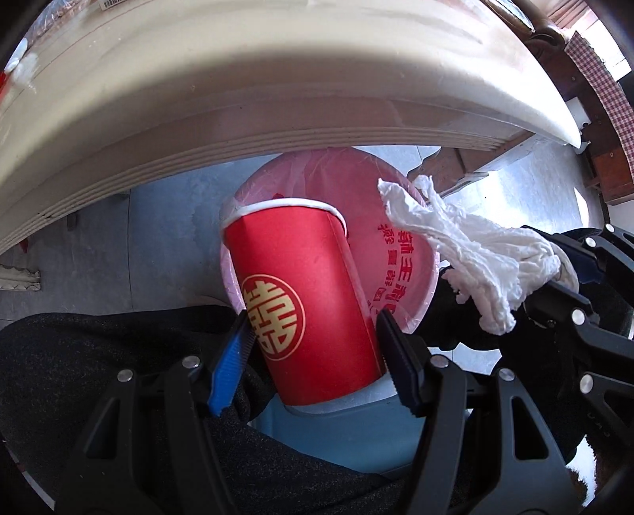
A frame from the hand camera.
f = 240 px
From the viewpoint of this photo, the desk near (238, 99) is 0.088 m away.
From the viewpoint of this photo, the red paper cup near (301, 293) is 0.091 m away.
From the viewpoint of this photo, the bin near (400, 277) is 0.340 m away.
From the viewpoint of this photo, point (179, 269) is 0.485 m away.
